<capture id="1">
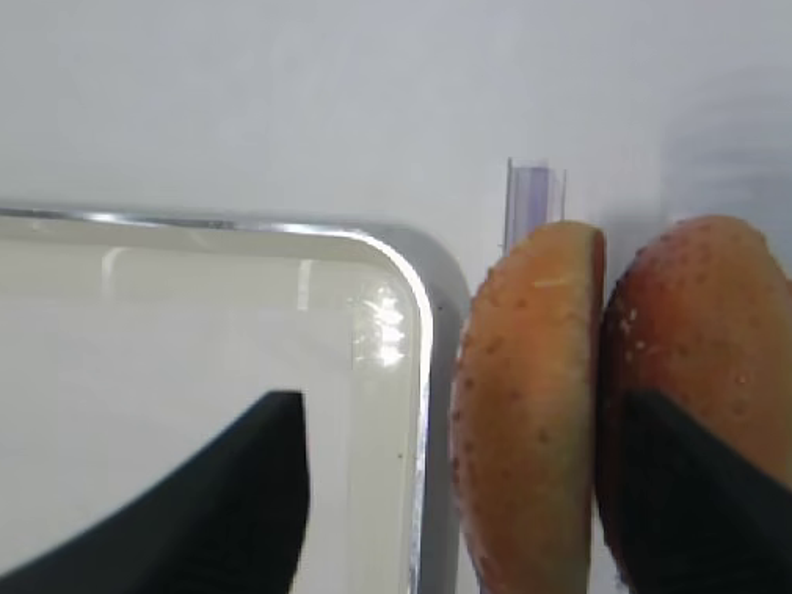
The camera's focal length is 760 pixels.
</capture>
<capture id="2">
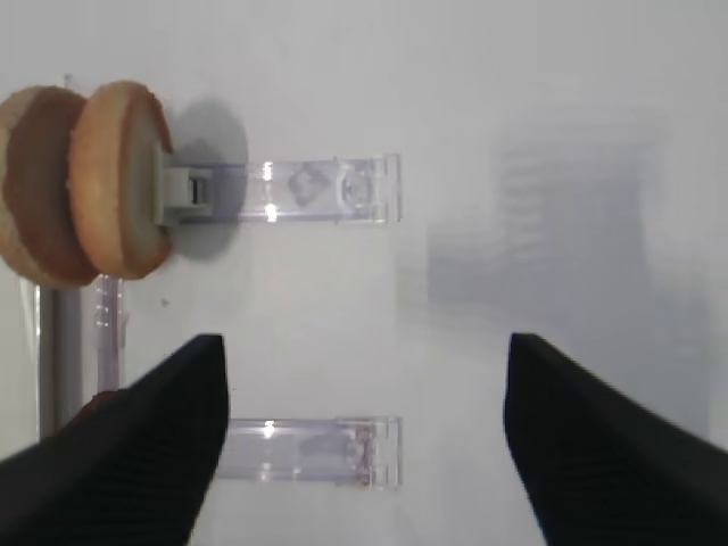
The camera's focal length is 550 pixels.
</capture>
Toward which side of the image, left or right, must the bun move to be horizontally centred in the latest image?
right
